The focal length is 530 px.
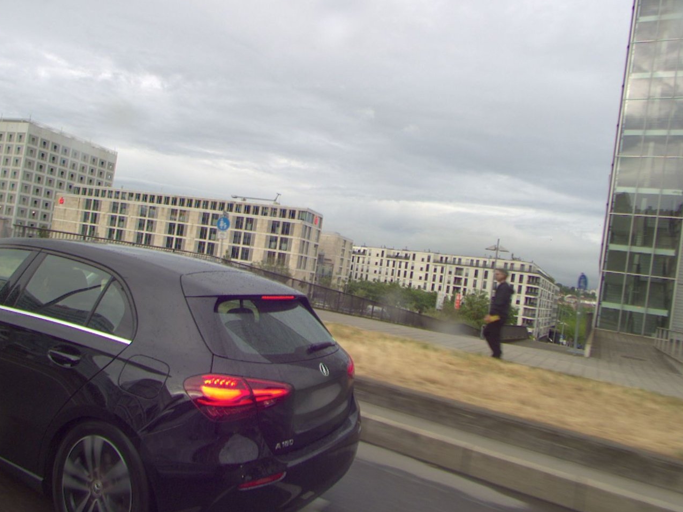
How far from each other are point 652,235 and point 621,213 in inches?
93.5

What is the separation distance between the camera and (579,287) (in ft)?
61.3

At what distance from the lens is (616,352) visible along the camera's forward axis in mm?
22269

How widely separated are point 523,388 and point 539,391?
0.18m

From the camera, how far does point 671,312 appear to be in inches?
1378

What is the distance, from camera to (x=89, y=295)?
103 inches

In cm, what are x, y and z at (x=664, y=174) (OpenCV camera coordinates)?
(1995, -494, 3587)

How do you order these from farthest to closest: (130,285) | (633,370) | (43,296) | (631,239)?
(631,239)
(633,370)
(43,296)
(130,285)

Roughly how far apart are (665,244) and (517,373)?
35304 millimetres

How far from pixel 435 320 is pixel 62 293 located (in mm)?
52773

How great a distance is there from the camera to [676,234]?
3537cm

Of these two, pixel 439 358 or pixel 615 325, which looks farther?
pixel 615 325

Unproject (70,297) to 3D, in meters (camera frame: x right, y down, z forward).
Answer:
(-1.47, 0.22, 2.69)

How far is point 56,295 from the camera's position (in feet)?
10.4

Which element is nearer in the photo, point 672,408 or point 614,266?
point 672,408

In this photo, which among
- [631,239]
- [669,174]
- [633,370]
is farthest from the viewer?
[669,174]

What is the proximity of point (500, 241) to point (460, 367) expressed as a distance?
30120mm

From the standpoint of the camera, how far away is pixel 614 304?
1433 inches

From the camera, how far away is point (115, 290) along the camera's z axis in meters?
2.76

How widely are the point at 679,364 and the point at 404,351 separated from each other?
15431 millimetres

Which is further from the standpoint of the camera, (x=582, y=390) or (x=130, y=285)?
(x=582, y=390)

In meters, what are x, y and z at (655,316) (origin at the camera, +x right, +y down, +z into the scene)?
(22.71, 4.31, 41.89)

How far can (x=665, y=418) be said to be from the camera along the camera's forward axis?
645 cm
